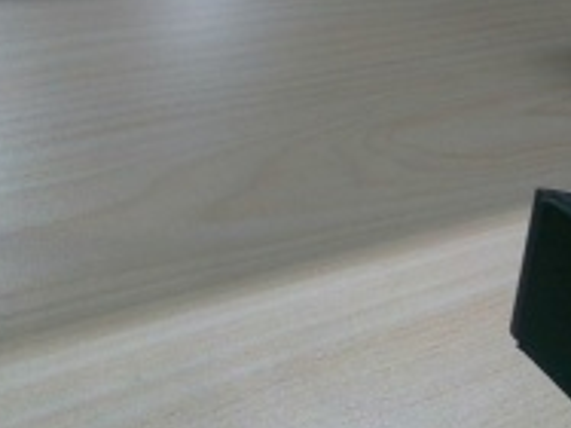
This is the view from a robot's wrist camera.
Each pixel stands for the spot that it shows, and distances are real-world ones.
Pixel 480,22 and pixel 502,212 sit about 222 mm from each other.
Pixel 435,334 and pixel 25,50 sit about 239 mm from each other.
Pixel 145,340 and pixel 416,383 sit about 83 mm from each other.
